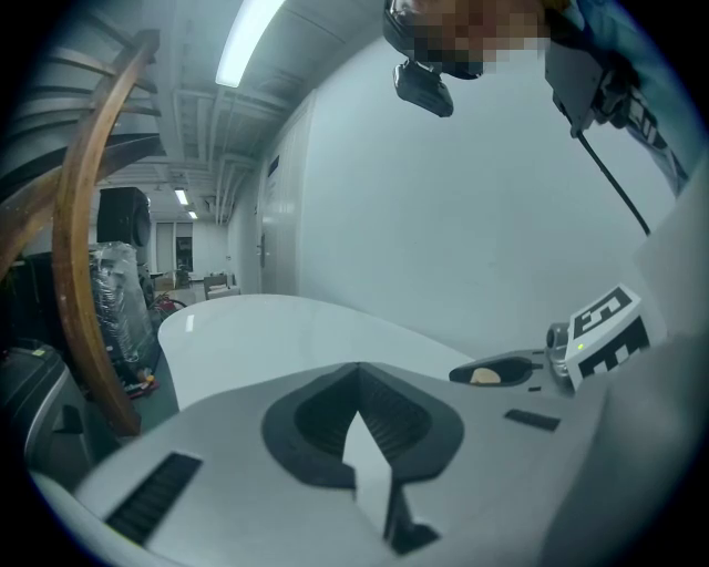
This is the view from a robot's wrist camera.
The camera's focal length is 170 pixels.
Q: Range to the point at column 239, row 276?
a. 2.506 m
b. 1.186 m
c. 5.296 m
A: a
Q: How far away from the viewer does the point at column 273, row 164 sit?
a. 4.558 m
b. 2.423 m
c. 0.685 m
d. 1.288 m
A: d
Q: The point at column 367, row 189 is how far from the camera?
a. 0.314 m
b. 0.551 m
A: b
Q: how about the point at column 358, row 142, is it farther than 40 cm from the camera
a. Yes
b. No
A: a
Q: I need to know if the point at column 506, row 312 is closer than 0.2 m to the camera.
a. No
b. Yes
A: a
